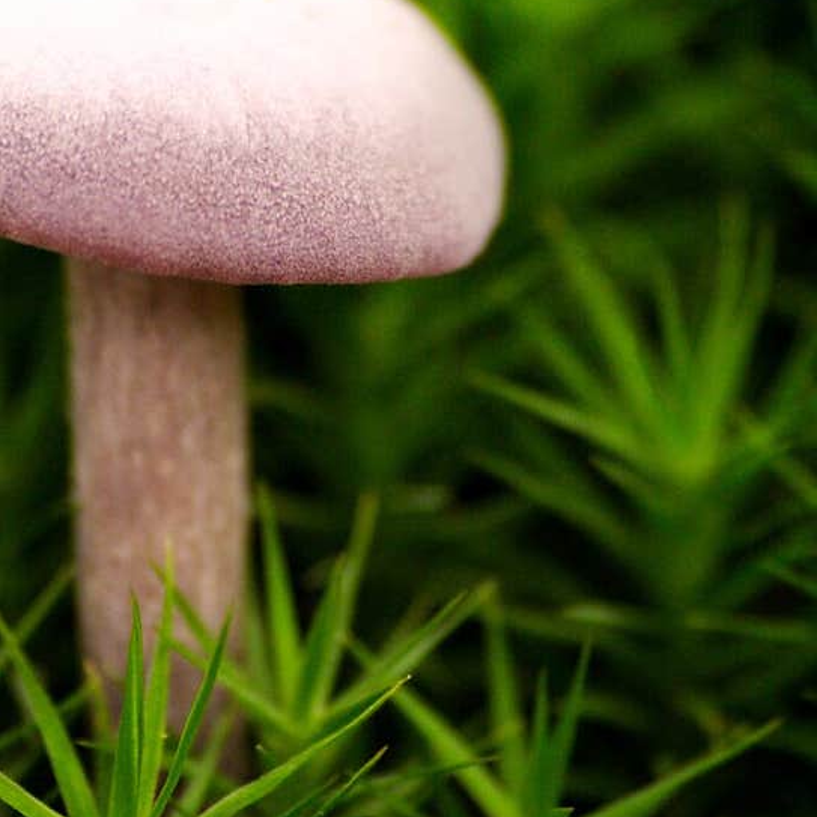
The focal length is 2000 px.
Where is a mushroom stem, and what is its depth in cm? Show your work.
Pixel: (157, 459)
Edge pixels: (148, 274), (178, 722)
Size in the image = √((178 − 148)² + (722 − 274)²) = 449 px
Physical size ≈ 2.2 cm
Distance from the camera = focal length × physical size / size in the image = 2000 × 2.2 / 449 = 9.8 cm
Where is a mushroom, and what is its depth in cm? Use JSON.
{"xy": [157, 188], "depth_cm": 8.3}
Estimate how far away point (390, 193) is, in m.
0.087
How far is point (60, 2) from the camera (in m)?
0.089
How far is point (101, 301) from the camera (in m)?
0.098
